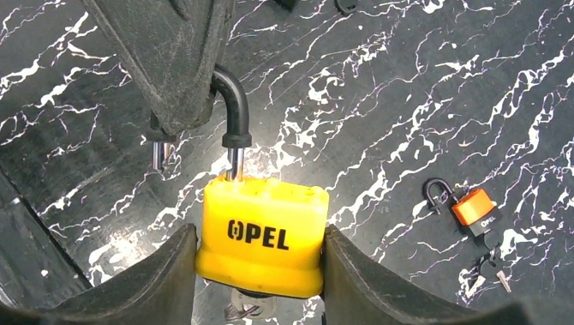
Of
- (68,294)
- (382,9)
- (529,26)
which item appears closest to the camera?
(68,294)

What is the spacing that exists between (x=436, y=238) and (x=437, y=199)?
47mm

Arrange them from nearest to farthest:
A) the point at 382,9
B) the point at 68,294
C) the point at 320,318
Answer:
the point at 68,294 < the point at 320,318 < the point at 382,9

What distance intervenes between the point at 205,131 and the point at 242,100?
11.12 inches

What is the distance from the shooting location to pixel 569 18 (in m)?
0.531

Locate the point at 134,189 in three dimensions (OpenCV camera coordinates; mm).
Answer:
(-159, 29, 379)

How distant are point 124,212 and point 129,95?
0.404 ft

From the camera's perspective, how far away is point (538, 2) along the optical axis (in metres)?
0.523

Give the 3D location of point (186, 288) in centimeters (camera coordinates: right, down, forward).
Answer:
(-2.9, 3.6, 10.3)

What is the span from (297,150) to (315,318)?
0.618 ft

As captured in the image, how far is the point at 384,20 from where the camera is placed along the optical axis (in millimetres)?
467

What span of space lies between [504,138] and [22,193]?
0.559 meters

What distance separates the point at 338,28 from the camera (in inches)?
17.79

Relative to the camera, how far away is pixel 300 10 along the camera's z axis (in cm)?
44.4

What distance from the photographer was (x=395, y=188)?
445 millimetres

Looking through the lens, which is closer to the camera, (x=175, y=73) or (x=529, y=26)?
(x=175, y=73)

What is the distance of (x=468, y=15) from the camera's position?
1.624 ft

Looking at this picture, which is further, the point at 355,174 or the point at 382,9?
the point at 382,9

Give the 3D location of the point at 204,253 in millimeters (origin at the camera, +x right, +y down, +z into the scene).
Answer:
(-29, 32, 129)

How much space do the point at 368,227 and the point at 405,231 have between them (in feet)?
0.153

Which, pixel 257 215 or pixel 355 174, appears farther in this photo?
pixel 355 174

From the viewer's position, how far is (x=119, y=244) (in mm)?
369

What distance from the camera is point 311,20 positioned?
0.445 meters
